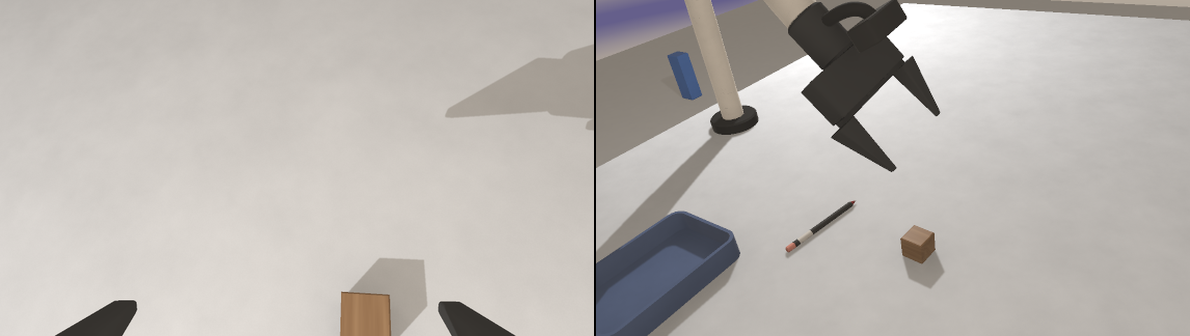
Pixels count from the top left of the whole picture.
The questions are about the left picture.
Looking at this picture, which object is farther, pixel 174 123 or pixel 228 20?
pixel 228 20

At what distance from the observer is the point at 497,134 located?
0.965 feet

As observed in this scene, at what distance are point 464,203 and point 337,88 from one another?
0.491 feet

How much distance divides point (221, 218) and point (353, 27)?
23.1cm

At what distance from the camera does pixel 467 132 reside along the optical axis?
29.8 cm

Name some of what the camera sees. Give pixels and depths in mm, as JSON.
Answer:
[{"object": "cube", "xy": [364, 315], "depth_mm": 219}]

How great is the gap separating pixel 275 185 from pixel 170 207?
0.294 feet

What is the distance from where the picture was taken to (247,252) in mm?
278

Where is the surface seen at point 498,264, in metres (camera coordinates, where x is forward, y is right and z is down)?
(0.250, 0.138, 0.065)

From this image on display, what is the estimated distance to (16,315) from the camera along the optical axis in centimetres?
28.1

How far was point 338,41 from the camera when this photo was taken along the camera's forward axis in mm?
365

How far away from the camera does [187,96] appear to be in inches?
14.15

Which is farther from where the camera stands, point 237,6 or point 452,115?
point 237,6

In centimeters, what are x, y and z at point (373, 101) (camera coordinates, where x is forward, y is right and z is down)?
(32.6, 6.8, -5.9)

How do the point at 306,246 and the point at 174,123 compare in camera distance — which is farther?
the point at 174,123

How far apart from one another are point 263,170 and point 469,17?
250 millimetres

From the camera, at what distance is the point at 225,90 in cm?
35.6

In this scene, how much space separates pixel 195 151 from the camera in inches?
12.91
